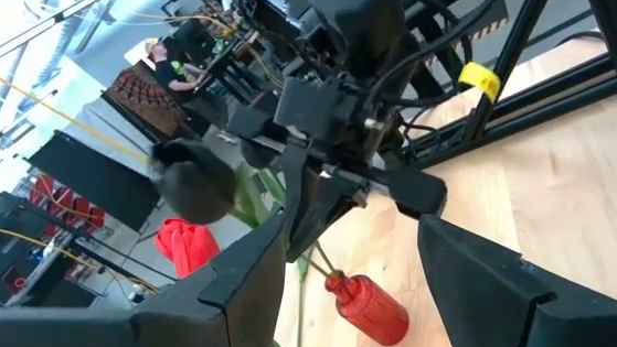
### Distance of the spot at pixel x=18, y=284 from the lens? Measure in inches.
98.8

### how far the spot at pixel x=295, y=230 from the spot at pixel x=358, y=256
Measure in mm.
369

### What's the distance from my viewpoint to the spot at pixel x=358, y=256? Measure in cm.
62.5

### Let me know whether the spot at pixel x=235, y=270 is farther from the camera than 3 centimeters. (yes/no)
yes

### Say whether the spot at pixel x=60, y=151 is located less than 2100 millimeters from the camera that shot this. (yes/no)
no

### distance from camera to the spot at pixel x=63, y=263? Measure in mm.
2668

